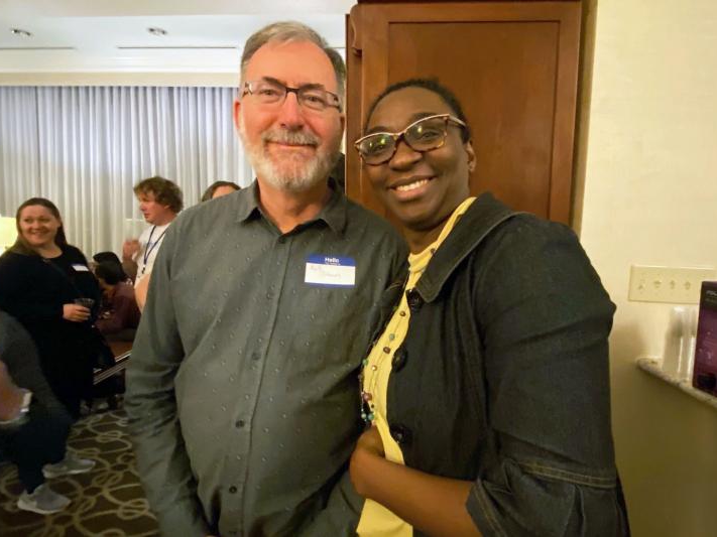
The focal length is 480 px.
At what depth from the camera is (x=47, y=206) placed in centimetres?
308

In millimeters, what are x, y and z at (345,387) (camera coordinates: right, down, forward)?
(-29, 262, 1053)

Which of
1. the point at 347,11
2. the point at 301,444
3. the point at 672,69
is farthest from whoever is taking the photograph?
the point at 347,11

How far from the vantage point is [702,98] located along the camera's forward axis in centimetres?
157

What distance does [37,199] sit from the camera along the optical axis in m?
3.10

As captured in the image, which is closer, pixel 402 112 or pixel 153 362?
pixel 402 112

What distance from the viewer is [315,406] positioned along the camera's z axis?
103cm

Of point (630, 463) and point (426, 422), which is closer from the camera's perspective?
point (426, 422)

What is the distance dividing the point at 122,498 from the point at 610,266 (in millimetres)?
2809

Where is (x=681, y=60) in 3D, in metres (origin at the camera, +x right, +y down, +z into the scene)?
(1.06, -0.68, 1.57)

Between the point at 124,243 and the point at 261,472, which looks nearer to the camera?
the point at 261,472

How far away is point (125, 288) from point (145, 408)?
367 centimetres

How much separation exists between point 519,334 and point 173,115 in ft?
19.6

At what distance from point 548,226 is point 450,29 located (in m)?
1.26

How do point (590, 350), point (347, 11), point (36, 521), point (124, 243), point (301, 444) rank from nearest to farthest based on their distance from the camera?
point (590, 350) < point (301, 444) < point (36, 521) < point (347, 11) < point (124, 243)

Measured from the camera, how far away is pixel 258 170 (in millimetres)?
1128

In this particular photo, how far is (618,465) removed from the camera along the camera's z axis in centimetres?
171

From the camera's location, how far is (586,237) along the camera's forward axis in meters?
1.65

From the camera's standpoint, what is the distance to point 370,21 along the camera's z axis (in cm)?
166

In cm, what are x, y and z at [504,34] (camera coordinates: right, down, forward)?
(50, -80, 164)

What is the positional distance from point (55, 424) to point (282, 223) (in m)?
0.61

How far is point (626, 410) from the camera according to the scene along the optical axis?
1.67 meters

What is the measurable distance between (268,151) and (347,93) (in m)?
0.78
